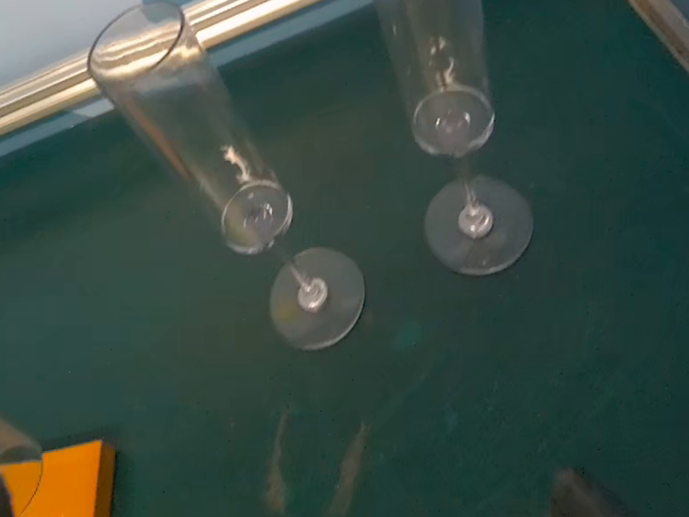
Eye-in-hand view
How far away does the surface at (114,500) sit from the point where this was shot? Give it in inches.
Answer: Roughly 16.1 in.
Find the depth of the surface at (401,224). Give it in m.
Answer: Roughly 0.450 m.
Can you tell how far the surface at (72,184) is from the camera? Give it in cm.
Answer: Roughly 56.9 cm.
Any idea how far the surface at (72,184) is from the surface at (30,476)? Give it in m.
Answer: Roughly 0.271 m.
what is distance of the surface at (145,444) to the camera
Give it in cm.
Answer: Roughly 42.2 cm.
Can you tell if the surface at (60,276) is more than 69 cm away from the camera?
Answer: No.
